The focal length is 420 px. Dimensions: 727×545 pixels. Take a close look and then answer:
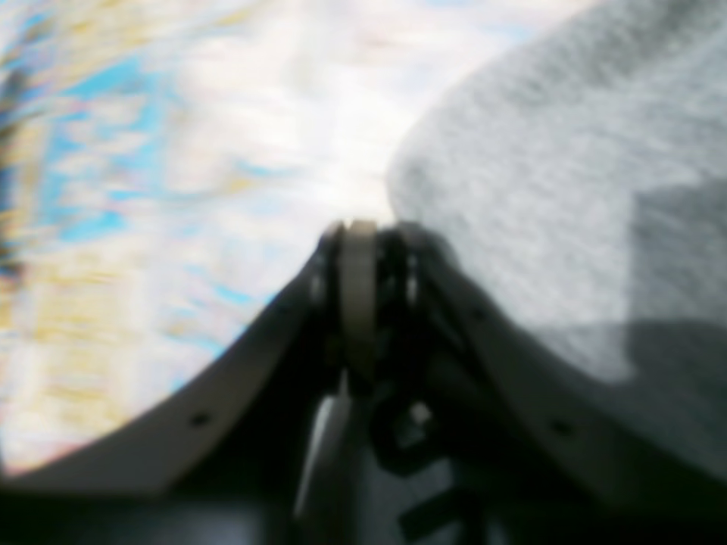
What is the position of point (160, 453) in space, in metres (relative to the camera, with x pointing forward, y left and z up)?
(0.052, 0.025, -0.022)

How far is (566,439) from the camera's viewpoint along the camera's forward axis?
0.176 feet

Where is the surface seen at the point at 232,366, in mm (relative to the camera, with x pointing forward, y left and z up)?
(70, 22, -16)

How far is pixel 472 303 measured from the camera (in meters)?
0.084

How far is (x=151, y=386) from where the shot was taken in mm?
165

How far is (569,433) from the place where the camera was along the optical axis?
0.179ft

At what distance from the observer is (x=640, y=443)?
52 millimetres

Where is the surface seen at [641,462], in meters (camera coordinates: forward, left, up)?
(0.049, -0.034, -0.023)

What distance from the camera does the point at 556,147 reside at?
0.334 feet

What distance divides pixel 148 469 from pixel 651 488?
58mm

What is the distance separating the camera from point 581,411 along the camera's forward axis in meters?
0.059

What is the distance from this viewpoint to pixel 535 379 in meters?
0.065

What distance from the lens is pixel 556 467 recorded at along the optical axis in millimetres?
50
